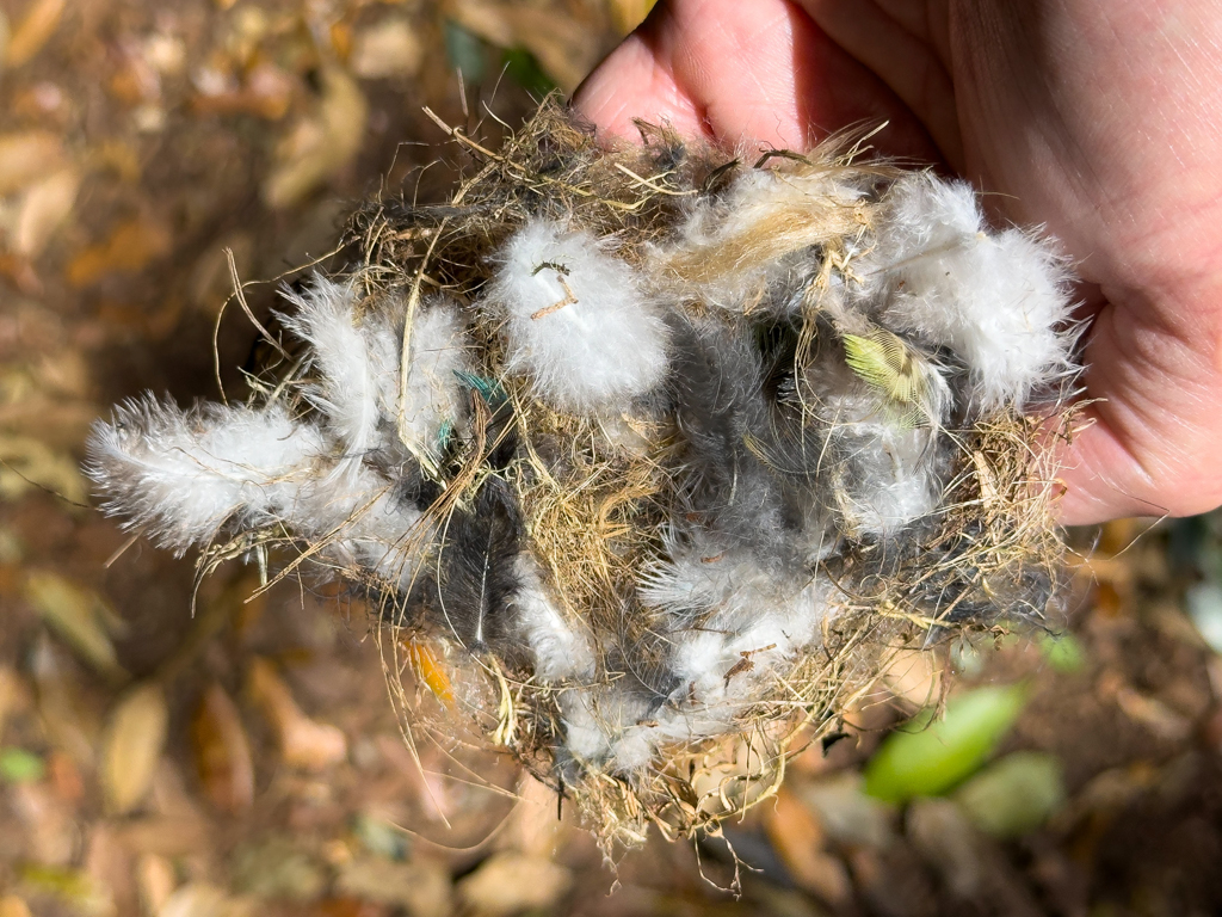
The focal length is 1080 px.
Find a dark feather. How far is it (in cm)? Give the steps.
Pixel: (728, 437)
Endpoints: (702, 321), (765, 554)
Size in pixels = sqrt((765 - 702)**2 + (554 - 321)**2) = 241 px
Actual size ~ 3.1 cm
Distance from the camera = focal length * actual size / size in pixels = 1080 * 3.1 / 241 = 13.9 cm
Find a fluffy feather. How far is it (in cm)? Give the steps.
Pixel: (198, 466)
Endpoints: (88, 473), (320, 454)
Size in pixels = sqrt((320 - 88)**2 + (473 - 454)**2) = 233 px
Actual size ~ 3.2 cm
Distance from the camera = focal length * actual size / size in pixels = 1080 * 3.2 / 233 = 14.8 cm
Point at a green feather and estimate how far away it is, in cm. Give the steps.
Pixel: (893, 370)
Endpoints: (855, 334), (930, 418)
Size in pixels = sqrt((930 - 855)**2 + (418 - 334)**2) = 113 px
Actual size ~ 1.4 cm
Distance from the camera = focal length * actual size / size in pixels = 1080 * 1.4 / 113 = 13.4 cm
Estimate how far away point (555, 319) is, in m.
0.137
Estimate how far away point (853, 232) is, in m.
0.137
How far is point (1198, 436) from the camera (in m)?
0.153
